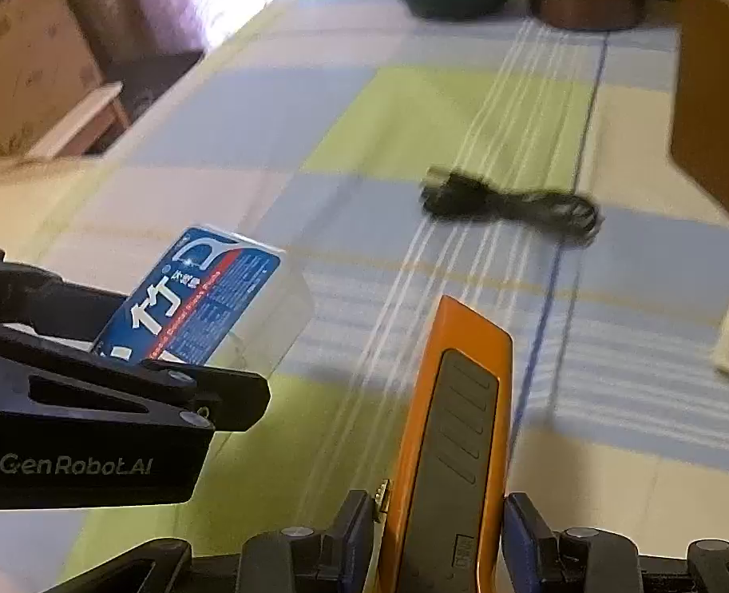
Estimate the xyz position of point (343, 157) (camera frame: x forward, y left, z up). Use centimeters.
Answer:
(38.5, 1.5, 9.1)

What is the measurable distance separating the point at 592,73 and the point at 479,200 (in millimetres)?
189

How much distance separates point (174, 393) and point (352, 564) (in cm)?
5.8

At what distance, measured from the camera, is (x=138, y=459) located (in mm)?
102

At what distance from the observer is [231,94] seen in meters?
0.492

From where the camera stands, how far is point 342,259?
12.56 inches

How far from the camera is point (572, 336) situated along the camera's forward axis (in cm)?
25.3

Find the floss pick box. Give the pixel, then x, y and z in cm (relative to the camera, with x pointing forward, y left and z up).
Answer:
(208, 299), at (18.8, 5.0, 0.0)

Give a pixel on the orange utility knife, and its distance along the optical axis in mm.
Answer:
(451, 475), 135 mm

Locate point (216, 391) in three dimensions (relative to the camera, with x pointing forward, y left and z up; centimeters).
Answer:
(16.0, 4.1, -2.5)

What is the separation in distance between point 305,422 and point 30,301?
0.129m

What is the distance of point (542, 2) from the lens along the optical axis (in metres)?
0.466

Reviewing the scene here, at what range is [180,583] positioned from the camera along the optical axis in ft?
0.258

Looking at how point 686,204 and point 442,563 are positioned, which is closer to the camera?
point 442,563

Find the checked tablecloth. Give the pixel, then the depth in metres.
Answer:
(248, 130), 0.439 metres

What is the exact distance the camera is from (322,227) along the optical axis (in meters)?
0.340

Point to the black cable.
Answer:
(510, 203)

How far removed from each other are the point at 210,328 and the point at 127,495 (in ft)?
0.272

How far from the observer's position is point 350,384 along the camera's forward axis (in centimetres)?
26.3

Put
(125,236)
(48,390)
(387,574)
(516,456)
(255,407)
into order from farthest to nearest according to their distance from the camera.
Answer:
(125,236)
(516,456)
(255,407)
(387,574)
(48,390)

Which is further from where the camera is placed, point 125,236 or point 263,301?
point 125,236
